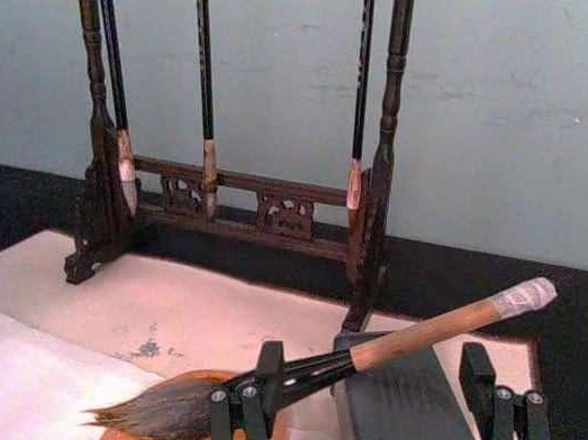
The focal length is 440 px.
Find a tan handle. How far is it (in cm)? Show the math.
Pixel: (531, 294)
Opposite edges: (353, 362), (554, 287)
Size in pixels = √((554 - 353)² + (362 - 287)²) = 215 px
Physical size ≈ 11.5 cm
Distance = focal length × physical size / size in pixels = 440 × 11.5 / 215 = 23.5 cm
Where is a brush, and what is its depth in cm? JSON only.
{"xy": [171, 412], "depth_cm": 23.6}
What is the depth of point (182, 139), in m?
0.561
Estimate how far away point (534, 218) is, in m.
0.471
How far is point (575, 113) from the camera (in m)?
0.421
